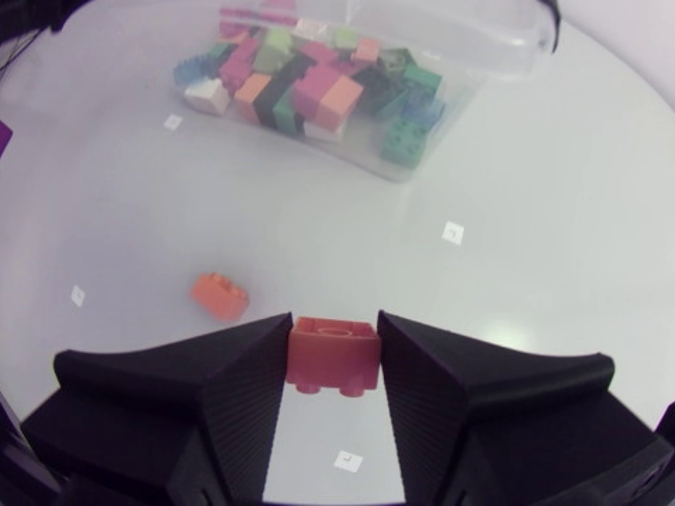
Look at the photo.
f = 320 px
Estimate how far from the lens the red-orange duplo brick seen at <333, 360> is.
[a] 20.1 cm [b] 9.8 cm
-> b
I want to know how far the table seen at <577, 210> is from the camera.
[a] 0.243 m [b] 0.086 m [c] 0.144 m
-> a
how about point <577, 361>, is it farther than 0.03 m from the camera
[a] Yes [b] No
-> a
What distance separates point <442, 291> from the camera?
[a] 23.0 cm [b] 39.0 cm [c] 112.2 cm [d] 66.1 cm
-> a
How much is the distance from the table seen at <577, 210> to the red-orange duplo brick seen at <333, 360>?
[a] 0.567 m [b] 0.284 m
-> b
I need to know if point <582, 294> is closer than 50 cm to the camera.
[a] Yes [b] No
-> a
